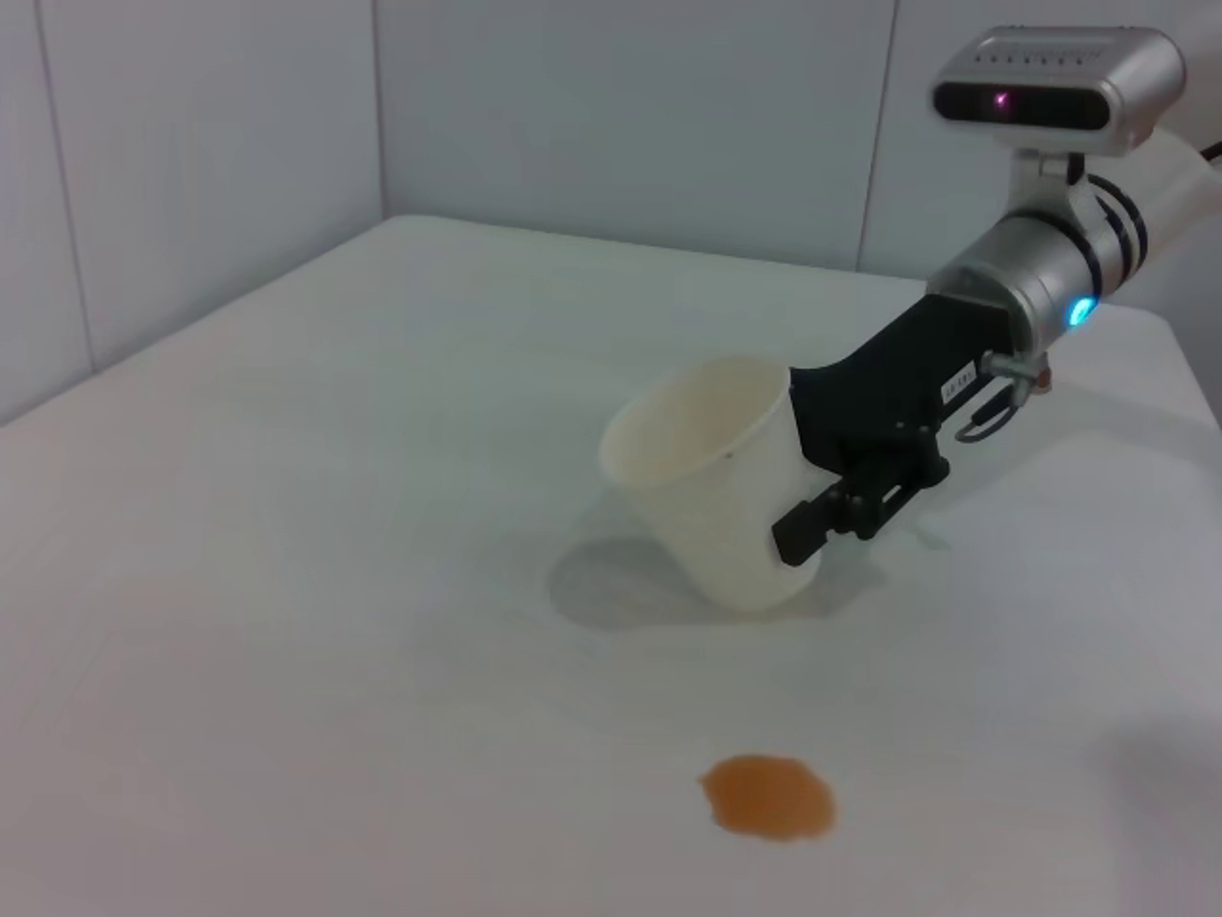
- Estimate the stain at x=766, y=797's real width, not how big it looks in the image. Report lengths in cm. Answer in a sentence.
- From the image, the width of the stain at x=766, y=797 is estimated at 4.0 cm.
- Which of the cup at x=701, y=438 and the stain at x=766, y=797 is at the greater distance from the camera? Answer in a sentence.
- For the cup at x=701, y=438 versus the stain at x=766, y=797, the deeper object is the cup.
